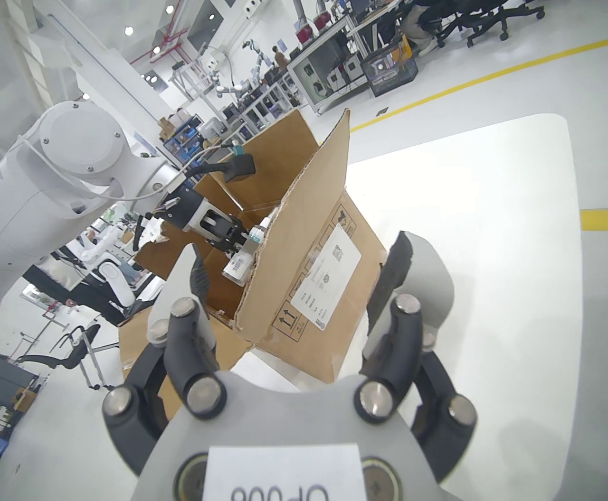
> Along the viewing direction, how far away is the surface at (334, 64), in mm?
3437 mm
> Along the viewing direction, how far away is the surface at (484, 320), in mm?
268 mm
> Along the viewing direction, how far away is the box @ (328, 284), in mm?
290 mm
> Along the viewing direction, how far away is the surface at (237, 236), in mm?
325 mm
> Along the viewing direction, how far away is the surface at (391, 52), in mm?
2400 mm
